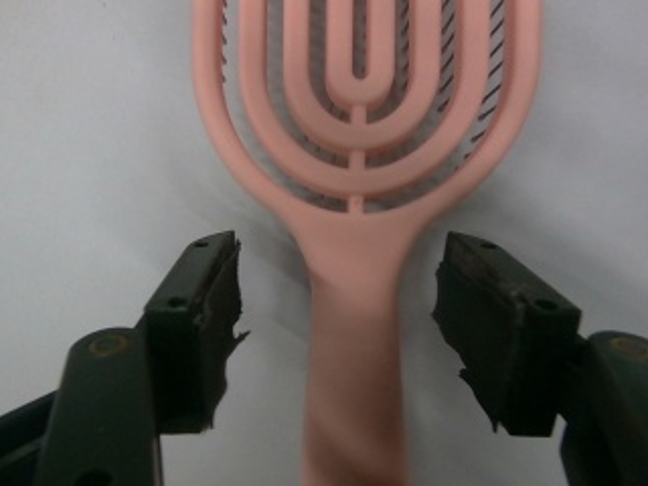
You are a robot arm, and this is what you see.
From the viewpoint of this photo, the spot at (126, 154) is 126 mm away.
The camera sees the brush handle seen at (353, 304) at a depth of 101 mm.
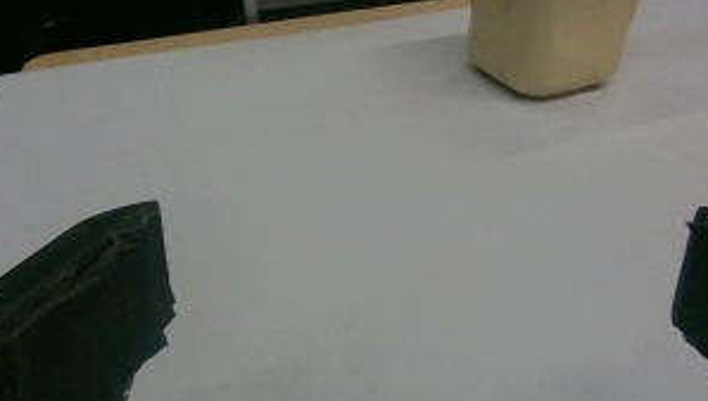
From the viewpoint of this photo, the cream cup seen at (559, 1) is 283 mm away.
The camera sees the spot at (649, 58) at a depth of 377 mm.
